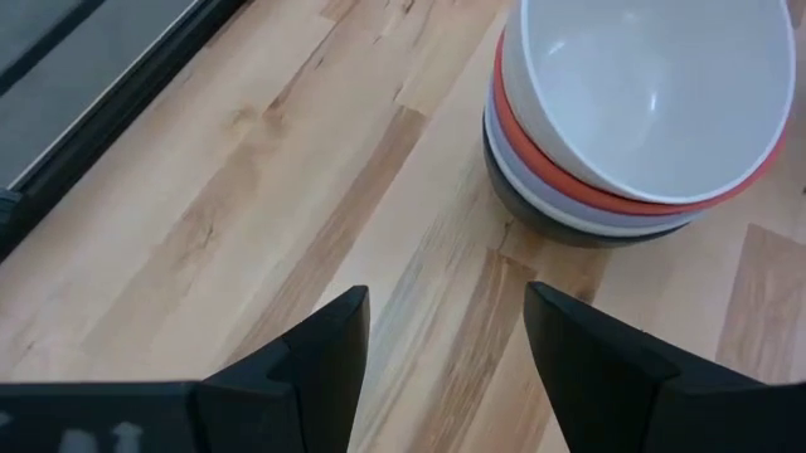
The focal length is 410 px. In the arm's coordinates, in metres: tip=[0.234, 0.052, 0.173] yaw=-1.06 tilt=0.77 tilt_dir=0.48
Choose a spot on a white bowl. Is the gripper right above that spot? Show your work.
White bowl: pixel (655, 88)
Going straight down, the gripper lands at: (415, 369)
Error right in the image ≈ 0.141 m
Error up in the image ≈ 0.149 m
Image right, in the arm's axes = (cos(yaw), sin(yaw)) = (cos(-1.06), sin(-1.06)) = (0.489, -0.872)
Image up, in the arm's axes = (-sin(yaw), cos(yaw)) = (0.872, 0.489)
Move = error right × image right + error up × image up = 0.141 × (0.489, -0.872) + 0.149 × (0.872, 0.489) = (0.199, -0.050) m
New position = tip + move = (0.234, 0.052) + (0.199, -0.050) = (0.433, 0.002) m
Distance to move = √(0.199² + (-0.050)²) = 0.205 m
Lined up (within 0.02 m)? 0.205 ≥ 0.02, so no
